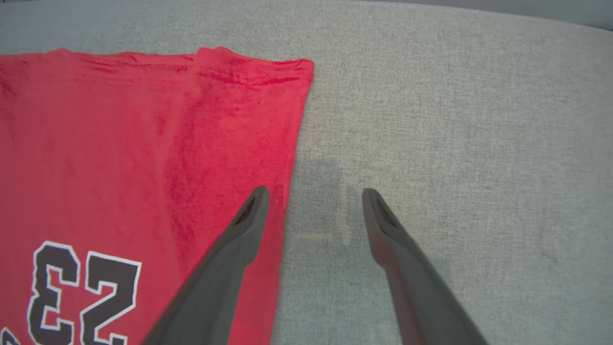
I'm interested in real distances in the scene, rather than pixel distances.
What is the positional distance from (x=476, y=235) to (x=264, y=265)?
5.83 inches

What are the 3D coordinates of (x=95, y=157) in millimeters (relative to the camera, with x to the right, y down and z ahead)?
(-155, -11, 166)

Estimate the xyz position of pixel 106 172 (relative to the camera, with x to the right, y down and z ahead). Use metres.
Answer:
(-0.145, 0.000, 0.165)

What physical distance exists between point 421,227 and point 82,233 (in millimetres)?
239

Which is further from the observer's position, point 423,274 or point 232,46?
point 232,46

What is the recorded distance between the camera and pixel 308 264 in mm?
159

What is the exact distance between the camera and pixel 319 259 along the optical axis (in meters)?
0.16

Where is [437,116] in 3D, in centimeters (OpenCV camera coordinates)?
(9.5, -4.1, 16.8)

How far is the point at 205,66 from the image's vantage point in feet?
0.57

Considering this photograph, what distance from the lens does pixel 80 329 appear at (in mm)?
158

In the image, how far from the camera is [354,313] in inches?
6.16

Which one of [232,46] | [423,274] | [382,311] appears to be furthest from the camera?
[232,46]

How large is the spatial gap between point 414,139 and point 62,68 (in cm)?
28.0

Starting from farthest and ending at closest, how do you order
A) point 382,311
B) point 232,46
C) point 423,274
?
point 232,46 → point 382,311 → point 423,274

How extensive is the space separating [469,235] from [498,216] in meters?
0.03

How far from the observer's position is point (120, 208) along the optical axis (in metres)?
0.16

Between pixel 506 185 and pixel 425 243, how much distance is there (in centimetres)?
7.2

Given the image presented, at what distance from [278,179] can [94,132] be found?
0.14 m

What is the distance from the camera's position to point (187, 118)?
0.17 m

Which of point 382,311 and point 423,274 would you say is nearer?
point 423,274

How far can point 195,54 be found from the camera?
0.583ft

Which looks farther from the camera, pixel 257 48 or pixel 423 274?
pixel 257 48

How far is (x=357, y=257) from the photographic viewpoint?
159 mm
